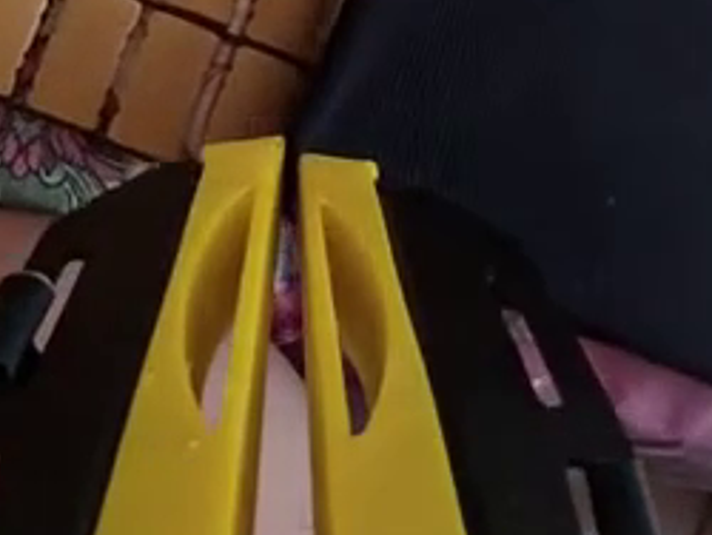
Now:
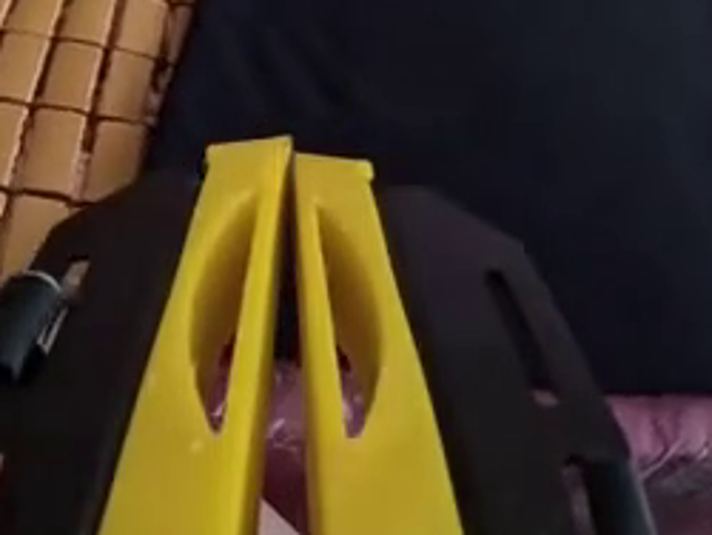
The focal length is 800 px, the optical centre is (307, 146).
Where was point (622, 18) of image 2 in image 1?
out of view
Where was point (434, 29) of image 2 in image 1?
out of view
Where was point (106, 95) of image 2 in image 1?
out of view
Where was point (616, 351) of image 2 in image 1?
out of view
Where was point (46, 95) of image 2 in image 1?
out of view
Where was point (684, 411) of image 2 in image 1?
out of view
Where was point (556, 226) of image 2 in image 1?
out of view
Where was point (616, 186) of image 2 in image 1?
out of view
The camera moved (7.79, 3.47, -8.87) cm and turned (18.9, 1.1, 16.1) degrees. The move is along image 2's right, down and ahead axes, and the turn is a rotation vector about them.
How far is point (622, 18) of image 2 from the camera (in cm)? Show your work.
Match in image 1: out of view, so can't triangulate
Estimated depth ~ 56.3 cm
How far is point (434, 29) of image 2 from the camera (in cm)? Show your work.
Match in image 1: out of view, so can't triangulate
Estimated depth ~ 49.5 cm
